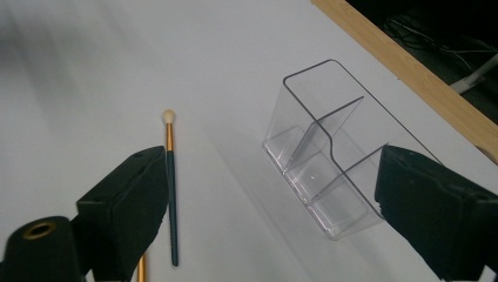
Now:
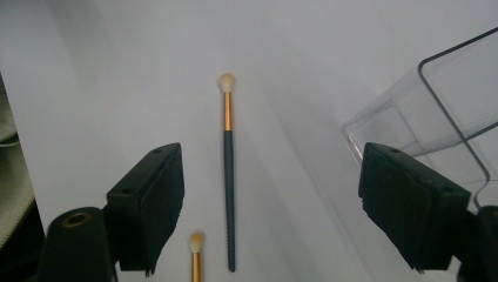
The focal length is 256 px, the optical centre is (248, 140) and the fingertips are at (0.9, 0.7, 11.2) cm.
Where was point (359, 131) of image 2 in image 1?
[275, 145]
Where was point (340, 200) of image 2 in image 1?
[266, 198]
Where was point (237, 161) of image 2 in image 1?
[178, 175]
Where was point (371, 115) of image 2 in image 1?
[282, 133]
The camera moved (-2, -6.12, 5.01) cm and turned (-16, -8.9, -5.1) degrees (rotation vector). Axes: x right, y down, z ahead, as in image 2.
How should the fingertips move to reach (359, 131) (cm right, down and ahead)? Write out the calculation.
In image 1: (275, 145)
Lens distortion: small
Corrected for the turn = (275, 145) rotated by (16, 8.9, 5.1) degrees = (321, 75)
Shift in y = 75 - 131 = -56 px
Pixels from centre = 75 - 140 = -65 px
Depth = (focal length · move down - pixels from centre · move ahead) / shift = (256 · (-6.12) - (-65) · 5.01) / (-56) = (-1566.72 - (-325.65)) / (-56) = -1241.07 / (-56) = 22.2 cm
Right of the camera ≈ 9.7 cm
Down from the camera ≈ -0.9 cm
Offset = (right, down, depth) - fingertips = (9.7, -0.9, 22.2) - (0.9, 0.7, 11.2) = (8.8, -1.6, 11.0) cm
Between the fingers? no
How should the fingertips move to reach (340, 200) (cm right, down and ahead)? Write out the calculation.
In image 1: (266, 198)
Lens distortion: small
Corrected for the turn = (266, 198) rotated by (16, 8.9, 5.1) degrees = (304, 129)
Shift in y = 129 - 200 = -71 px
Pixels from centre = 129 - 140 = -11 px
Depth = (focal length · move down - pixels from centre · move ahead) / shift = (256 · (-6.12) - (-11) · 5.01) / (-71) = (-1566.72 - (-55.11)) / (-71) = -1511.61 / (-71) = 21.3 cm
Right of the camera = (x - centre x) · depth / focal length = (340 - 248) · 21.3 / 256 = 7.7 cm
Down from the camera = (y - centre y) · depth / focal length = (200 - 140) · 21.3 / 256 = 5.0 cm
Offset = (right, down, depth) - fingertips = (7.7, 5.0, 21.3) - (0.9, 0.7, 11.2) = (6.8, 4.3, 10.1) cm
Between the fingers? no
